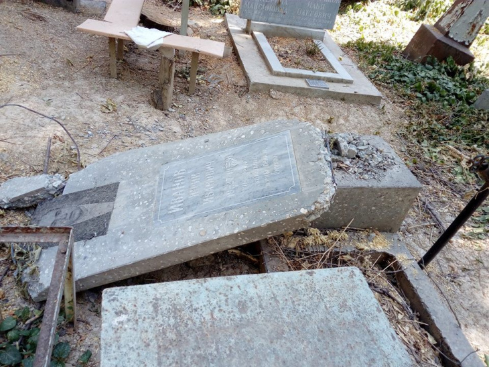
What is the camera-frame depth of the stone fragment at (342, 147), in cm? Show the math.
Edge pixels: (339, 136), (344, 157)
Actual size across the view ≈ 16.3 cm
Size in the image = √((344 - 339)² + (157 - 136)²) = 22 px
Focal length ≈ 350 px
Depth = focal length × actual size / size in the image = 350 × 16.3 / 22 = 259.3 cm
